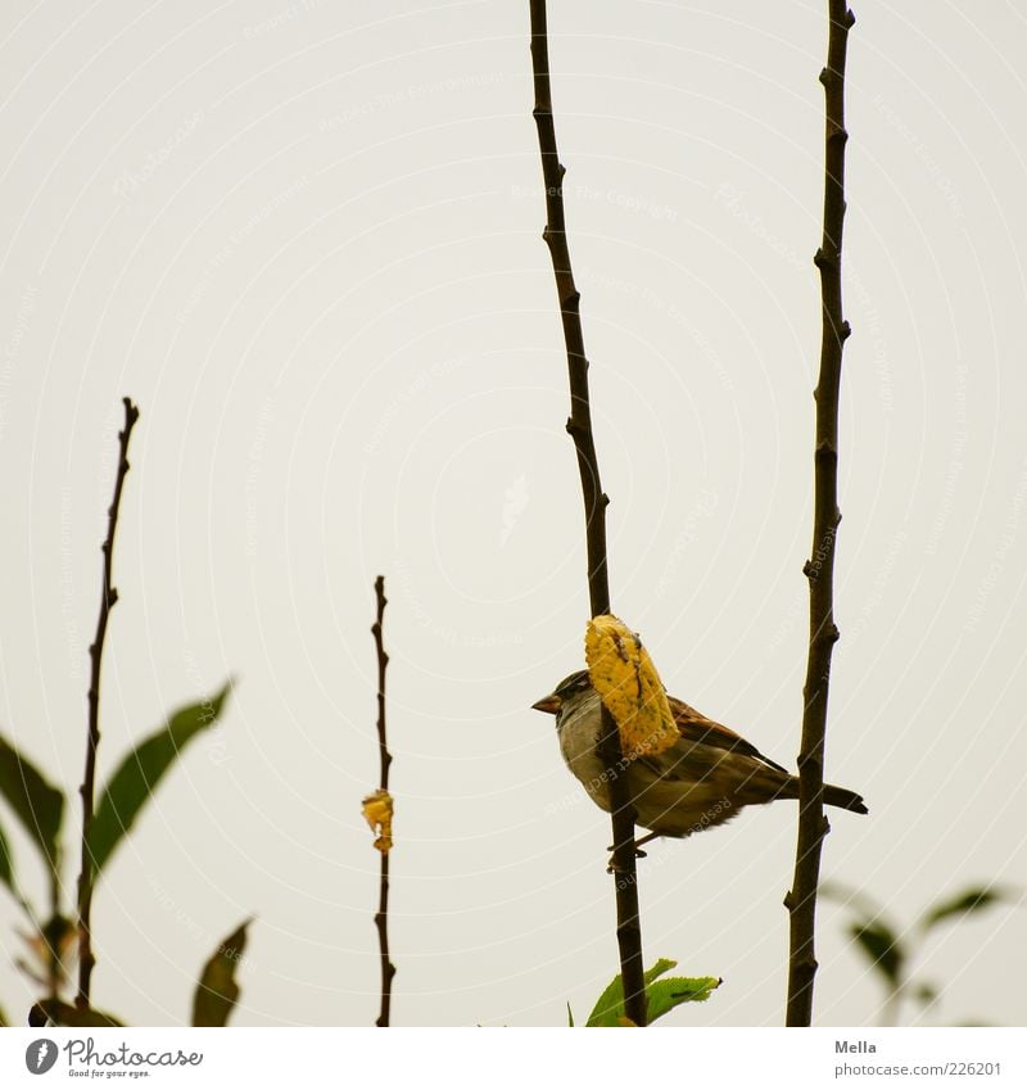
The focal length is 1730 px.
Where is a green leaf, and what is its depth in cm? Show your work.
Pixel: (145, 776)
Endpoints: (91, 855), (230, 681)
Apparent size = √((230 − 91)² + (855 − 681)²) = 223 px
Physical size ≈ 8.6 cm
Distance from the camera = focal length × physical size ÷ apparent size = 1730 × 8.6 ÷ 223 = 66.7 cm
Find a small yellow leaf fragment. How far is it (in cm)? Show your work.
Pixel: (629, 687)
Endpoints: (598, 616), (657, 752)
Apparent size = √((657 − 598)² + (752 − 616)²) = 148 px
Physical size ≈ 6.6 cm
Distance from the camera = focal length × physical size ÷ apparent size = 1730 × 6.6 ÷ 148 = 77.1 cm
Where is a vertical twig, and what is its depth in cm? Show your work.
Pixel: (91, 742)
Endpoints: (76, 1004), (122, 398)
Apparent size = √((122 − 76)² + (1004 − 398)²) = 608 px
Physical size ≈ 23.6 cm
Distance from the camera = focal length × physical size ÷ apparent size = 1730 × 23.6 ÷ 608 = 67.2 cm
